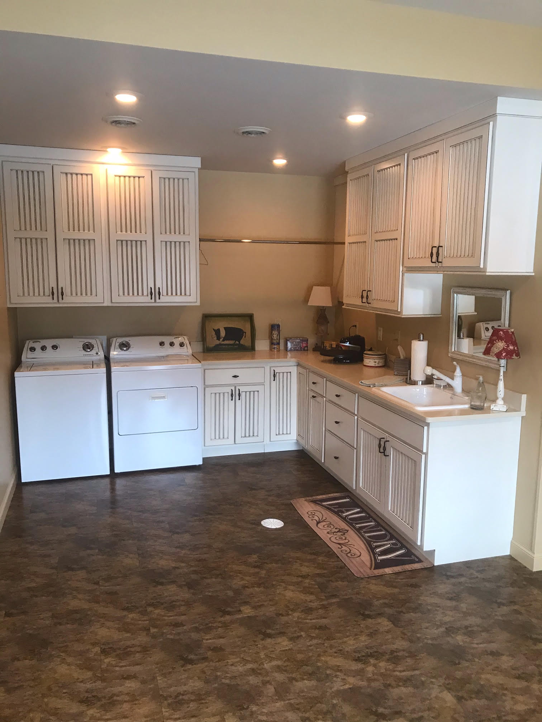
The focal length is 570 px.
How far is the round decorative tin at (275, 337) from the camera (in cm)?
516.4
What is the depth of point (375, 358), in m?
4.35
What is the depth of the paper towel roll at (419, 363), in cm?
366.0
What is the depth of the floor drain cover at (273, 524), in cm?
354.3
